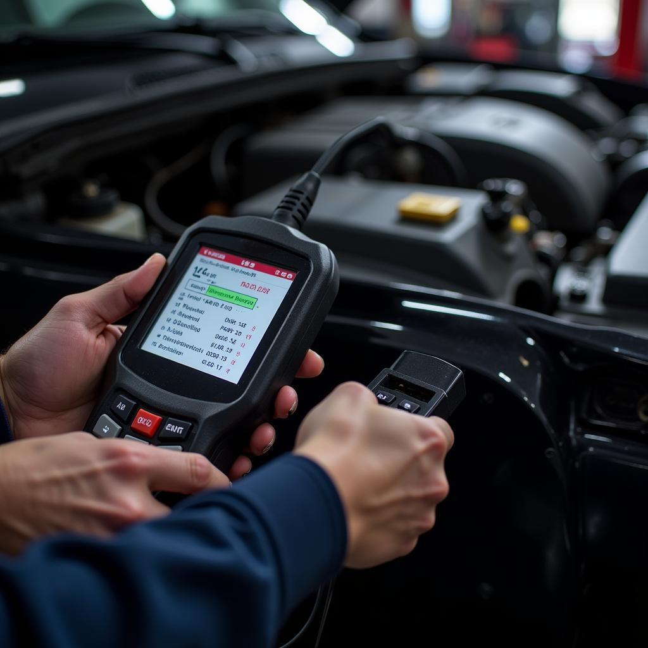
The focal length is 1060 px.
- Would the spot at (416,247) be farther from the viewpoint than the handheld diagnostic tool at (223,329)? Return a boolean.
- true
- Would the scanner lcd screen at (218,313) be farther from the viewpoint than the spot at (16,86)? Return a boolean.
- false
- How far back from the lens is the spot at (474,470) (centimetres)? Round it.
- 59 cm
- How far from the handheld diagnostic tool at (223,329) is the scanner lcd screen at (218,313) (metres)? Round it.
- 0.01 m
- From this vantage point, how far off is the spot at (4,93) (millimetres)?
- 750 mm
